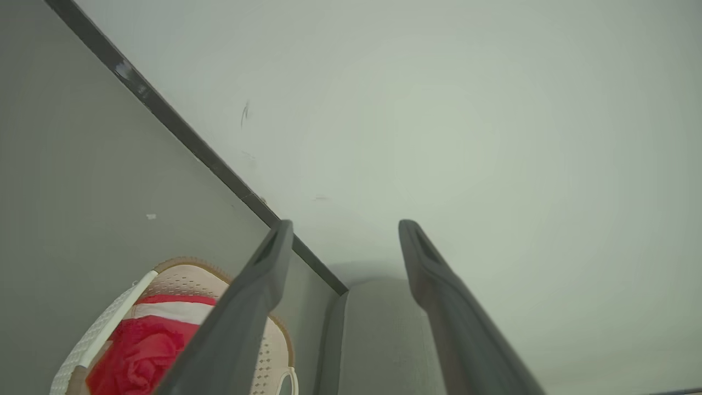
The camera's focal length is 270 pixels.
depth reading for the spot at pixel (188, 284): 39 cm
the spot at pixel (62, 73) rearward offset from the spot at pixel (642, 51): 6 cm
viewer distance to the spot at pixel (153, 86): 50 cm
